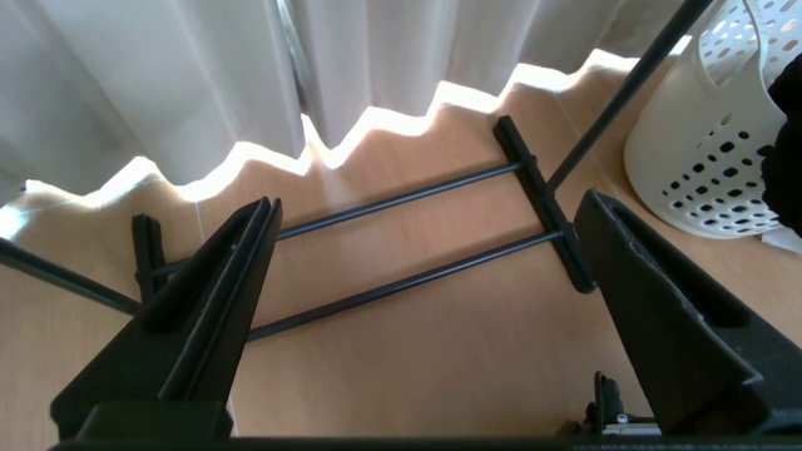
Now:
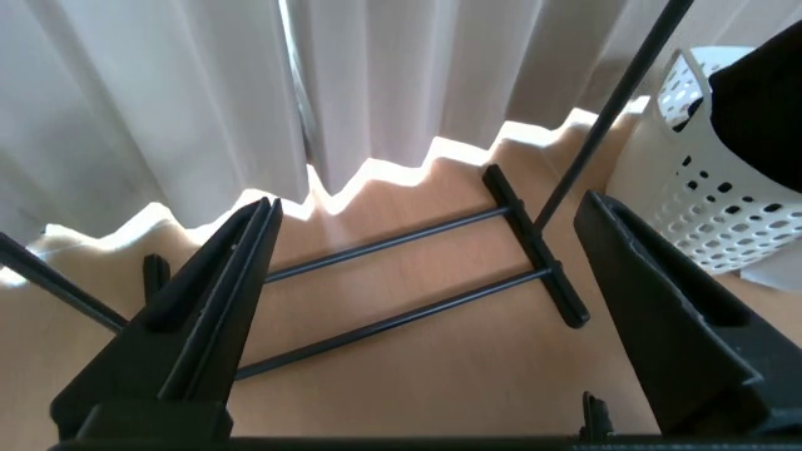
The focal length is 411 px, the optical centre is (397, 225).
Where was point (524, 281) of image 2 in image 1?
[534, 244]
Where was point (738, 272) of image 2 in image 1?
[760, 236]
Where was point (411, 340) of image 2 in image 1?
[415, 304]
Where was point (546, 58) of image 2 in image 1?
out of view
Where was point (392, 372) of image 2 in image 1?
[395, 338]
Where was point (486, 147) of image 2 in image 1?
[496, 92]
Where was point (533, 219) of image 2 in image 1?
[546, 178]
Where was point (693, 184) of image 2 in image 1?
[729, 145]
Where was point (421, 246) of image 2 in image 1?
[426, 205]
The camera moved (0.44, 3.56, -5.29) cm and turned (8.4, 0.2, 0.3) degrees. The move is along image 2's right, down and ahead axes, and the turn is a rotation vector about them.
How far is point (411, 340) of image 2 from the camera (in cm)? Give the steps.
In image 1: (415, 304)
Lens distortion: small
With the camera's turn undone = (415, 304) rotated by (-8.4, -0.2, -0.3) degrees = (415, 369)
Parallax in y = 369 - 340 = 29 px
Pixels from centre = 369 - 225 = 144 px
Depth = (focal length × move down - pixels from centre × move ahead) / parallax = (411 × 3.56 - 144 × (-5.29)) / 29 = (1463.16 - (-761.76)) / 29 = 2224.92 / 29 = 76.7 cm
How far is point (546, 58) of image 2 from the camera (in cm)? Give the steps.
In image 1: out of view, so can't triangulate
Depth ≈ 87.9 cm
